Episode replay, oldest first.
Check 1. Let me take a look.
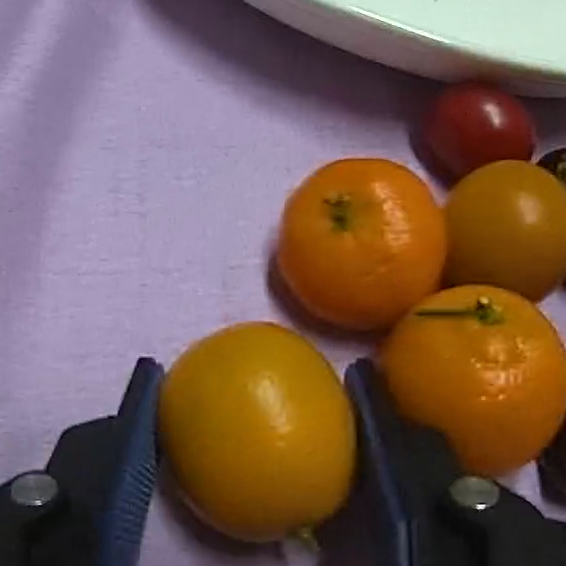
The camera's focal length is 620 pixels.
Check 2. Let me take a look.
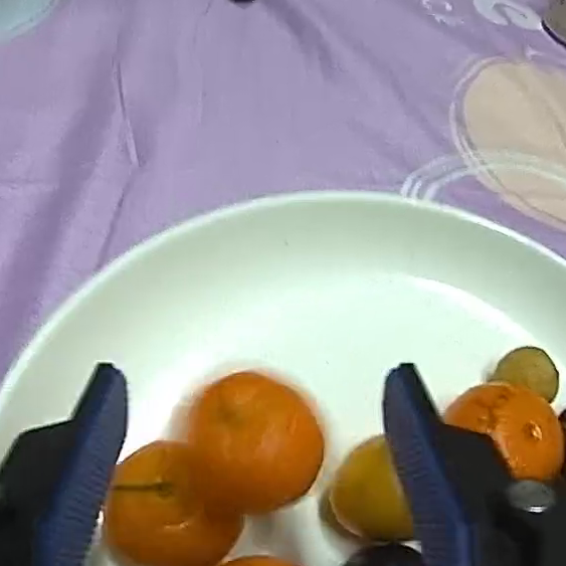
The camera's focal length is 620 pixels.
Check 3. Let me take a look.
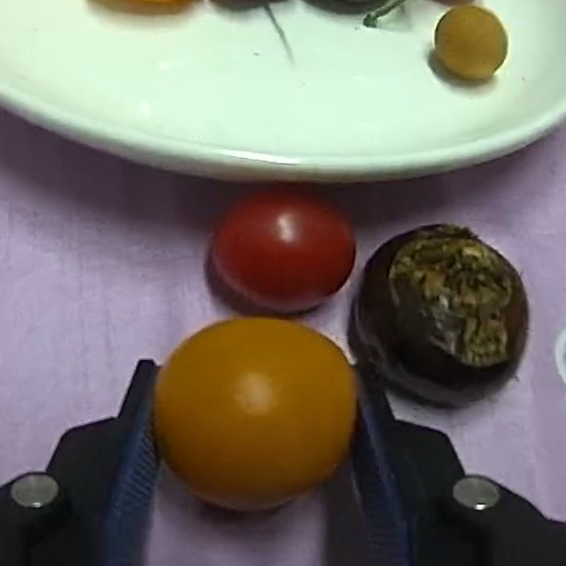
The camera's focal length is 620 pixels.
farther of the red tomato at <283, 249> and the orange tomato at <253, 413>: red tomato
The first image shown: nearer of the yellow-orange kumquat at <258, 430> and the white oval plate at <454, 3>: yellow-orange kumquat
